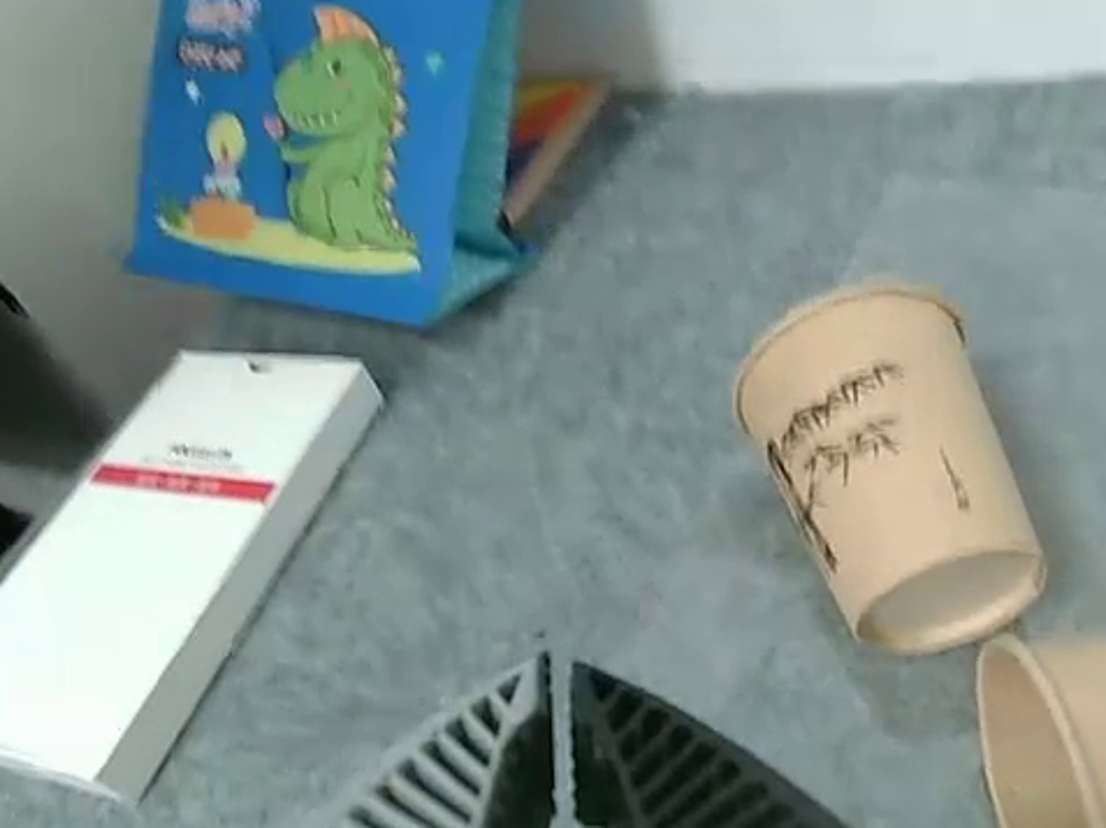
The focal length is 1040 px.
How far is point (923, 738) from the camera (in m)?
0.284
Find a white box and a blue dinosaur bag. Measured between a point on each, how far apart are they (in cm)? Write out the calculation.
White box: pixel (131, 555), depth ≈ 38.5 cm
Blue dinosaur bag: pixel (339, 114), depth ≈ 44.6 cm
Gap in the image plane ≈ 19.4 cm
Depth gap = 44.6 - 38.5 = 6.1 cm
Distance = sqrt(gap in the image plane^2 + depth gap^2) = sqrt(19.4^2 + 6.1^2) = 20.3 cm
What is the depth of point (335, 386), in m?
0.418
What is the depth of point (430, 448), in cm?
41.2
